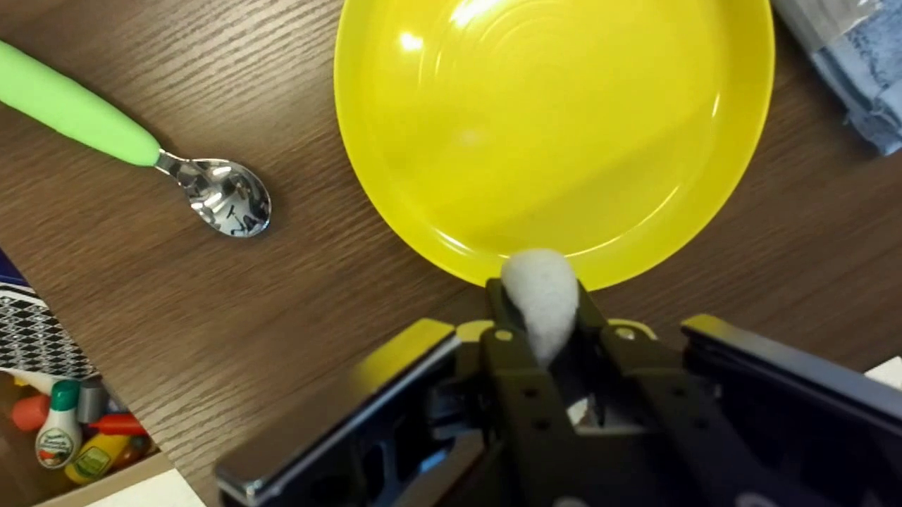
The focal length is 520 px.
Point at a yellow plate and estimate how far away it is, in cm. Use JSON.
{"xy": [552, 118], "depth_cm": 23.2}
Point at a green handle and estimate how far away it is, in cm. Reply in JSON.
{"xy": [39, 92], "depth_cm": 19.8}
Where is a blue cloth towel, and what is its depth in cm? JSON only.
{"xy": [860, 60], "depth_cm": 22.2}
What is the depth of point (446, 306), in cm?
24.6
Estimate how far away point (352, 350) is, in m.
0.248
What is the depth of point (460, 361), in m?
0.117
